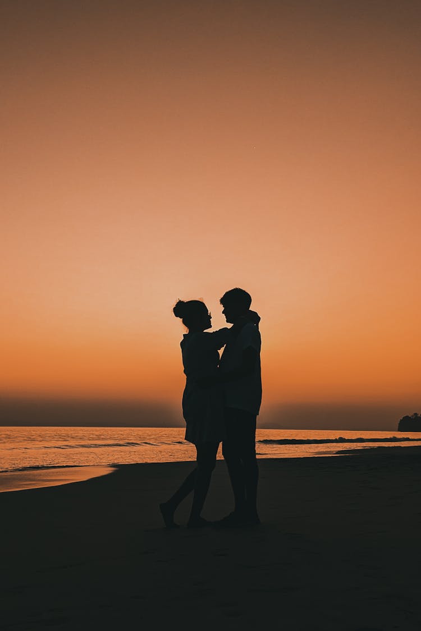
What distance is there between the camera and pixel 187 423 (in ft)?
18.0

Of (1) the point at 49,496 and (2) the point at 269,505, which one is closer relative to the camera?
(2) the point at 269,505

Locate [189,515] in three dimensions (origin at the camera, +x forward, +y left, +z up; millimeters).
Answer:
(6414, 226, -2151)

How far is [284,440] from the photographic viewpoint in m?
48.4

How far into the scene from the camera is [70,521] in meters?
6.03

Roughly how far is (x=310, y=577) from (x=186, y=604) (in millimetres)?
859

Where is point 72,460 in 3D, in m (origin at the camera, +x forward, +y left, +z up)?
(19.92, 4.59, -4.85)

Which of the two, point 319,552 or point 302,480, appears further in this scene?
point 302,480

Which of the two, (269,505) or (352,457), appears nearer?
(269,505)

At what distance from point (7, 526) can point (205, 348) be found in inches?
103

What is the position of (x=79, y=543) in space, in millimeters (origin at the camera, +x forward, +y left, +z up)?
(4797, 1052, -1834)

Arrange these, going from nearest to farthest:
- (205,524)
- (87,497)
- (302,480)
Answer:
(205,524), (87,497), (302,480)

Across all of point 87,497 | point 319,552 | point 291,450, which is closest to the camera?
point 319,552

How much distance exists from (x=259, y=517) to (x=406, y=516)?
140 cm

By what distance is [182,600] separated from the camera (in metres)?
3.04

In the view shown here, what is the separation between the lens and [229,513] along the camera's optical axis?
671 cm

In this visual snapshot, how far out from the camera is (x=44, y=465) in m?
17.4

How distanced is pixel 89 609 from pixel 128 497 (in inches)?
205

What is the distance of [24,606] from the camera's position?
10.0 feet

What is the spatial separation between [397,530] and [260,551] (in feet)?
4.57

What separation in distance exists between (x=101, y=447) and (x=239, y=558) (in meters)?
28.6

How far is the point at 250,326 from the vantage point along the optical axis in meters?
5.49

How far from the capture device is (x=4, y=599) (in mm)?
3166
